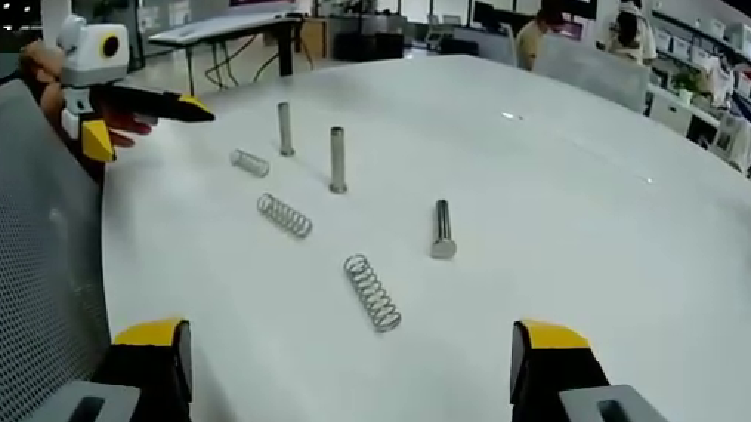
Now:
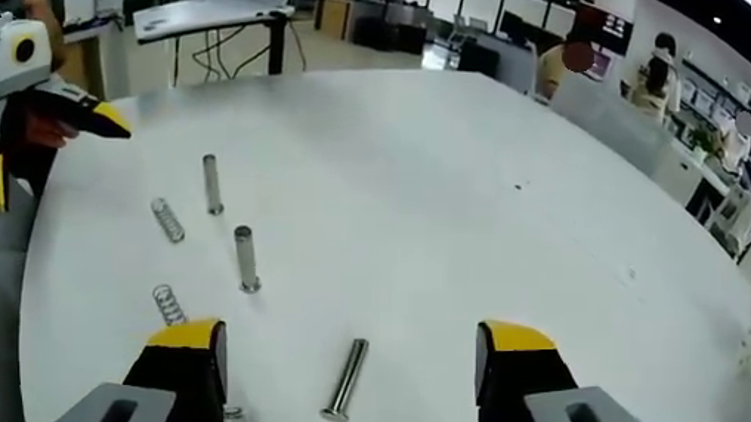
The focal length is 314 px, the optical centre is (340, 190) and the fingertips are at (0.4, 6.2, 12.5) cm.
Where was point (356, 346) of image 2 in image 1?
[440, 203]
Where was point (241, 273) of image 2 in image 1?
[332, 175]
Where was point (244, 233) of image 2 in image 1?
[338, 132]
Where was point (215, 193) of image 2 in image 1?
[287, 138]
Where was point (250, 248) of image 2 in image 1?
[342, 145]
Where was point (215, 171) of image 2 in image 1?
[289, 116]
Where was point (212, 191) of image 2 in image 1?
[284, 137]
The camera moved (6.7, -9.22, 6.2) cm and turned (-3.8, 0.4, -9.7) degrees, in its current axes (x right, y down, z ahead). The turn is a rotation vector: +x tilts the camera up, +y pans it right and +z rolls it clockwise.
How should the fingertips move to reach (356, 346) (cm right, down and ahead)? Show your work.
In image 1: (440, 203)
Lens distortion: too large to triangulate
Estimated depth ≈ 18.8 cm
Right of the camera ≈ 1.1 cm
Down from the camera ≈ 10.3 cm
Offset = (right, down, depth) − fingertips = (1.1, 10.3, 18.8) − (0.4, 6.2, 12.5) = (0.7, 4.1, 6.3) cm
Would the fingertips close on that exact spot? no
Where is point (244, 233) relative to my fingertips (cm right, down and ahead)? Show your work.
In image 1: (338, 132)
Lens distortion: small
Without the rotation = (338, 132) rotated by (3.8, -0.4, 9.7) degrees = (347, 111)
Shift in y = 111 − 233 = -122 px
Pixels from centre = 111 − 190 = -79 px
Depth = (focal length × move down − pixels from centre × move ahead) / shift = (314 × (-9.22) − (-79) × 6.2) / (-122) = (-2895.08 − (-489.8)) / (-122) = -2405.28 / (-122) = 19.7 cm
Right of the camera ≈ -6.3 cm
Down from the camera ≈ 2.8 cm
Offset = (right, down, depth) − fingertips = (-6.3, 2.8, 19.7) − (0.4, 6.2, 12.5) = (-6.7, -3.4, 7.2) cm
Would the fingertips close on that exact spot? no
